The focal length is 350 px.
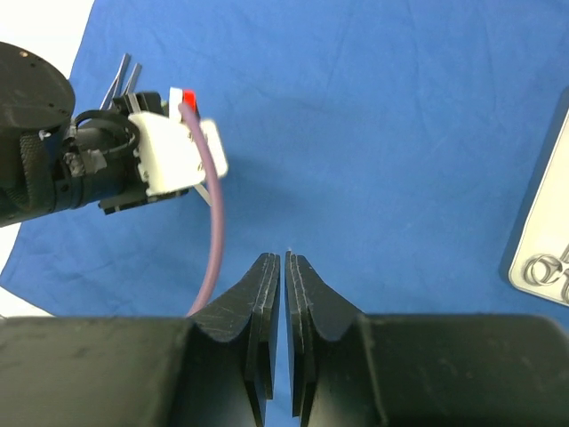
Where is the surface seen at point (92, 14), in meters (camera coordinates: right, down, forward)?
(-0.271, -0.280, 0.491)

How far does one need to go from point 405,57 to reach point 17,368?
1.341ft

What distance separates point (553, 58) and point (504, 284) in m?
0.218

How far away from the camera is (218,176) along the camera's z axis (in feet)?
0.795

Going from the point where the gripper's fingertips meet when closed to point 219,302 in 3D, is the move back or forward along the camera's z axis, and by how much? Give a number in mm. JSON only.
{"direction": "back", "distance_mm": 61}

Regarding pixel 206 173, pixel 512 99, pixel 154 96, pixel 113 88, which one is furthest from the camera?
pixel 113 88

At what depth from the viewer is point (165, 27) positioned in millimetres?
456

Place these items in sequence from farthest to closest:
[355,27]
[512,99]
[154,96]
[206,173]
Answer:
1. [355,27]
2. [512,99]
3. [154,96]
4. [206,173]

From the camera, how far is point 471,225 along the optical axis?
0.338 m

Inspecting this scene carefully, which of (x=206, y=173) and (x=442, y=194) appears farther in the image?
(x=442, y=194)

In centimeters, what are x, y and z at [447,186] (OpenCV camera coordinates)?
(16.4, -2.6, 34.6)

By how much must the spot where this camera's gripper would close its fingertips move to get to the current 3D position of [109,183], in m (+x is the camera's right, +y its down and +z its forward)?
(-0.129, -0.041, 0.117)

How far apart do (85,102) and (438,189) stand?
46.9 centimetres

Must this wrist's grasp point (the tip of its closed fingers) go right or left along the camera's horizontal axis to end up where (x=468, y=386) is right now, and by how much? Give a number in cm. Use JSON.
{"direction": "right", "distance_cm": 1.9}

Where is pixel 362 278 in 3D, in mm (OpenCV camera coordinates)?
(82, 69, 362)

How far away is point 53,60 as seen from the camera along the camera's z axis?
50.9 cm

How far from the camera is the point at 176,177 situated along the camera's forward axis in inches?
9.20

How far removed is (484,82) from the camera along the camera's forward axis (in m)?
0.342

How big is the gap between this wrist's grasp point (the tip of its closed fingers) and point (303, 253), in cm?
23.6

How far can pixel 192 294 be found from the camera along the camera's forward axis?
0.416m

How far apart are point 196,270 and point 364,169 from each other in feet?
0.741

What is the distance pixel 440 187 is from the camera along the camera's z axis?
1.143 feet

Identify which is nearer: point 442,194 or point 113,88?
point 442,194

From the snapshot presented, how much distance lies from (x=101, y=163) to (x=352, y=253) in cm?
24.8

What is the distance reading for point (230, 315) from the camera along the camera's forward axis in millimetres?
80

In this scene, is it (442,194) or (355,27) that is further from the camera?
(355,27)
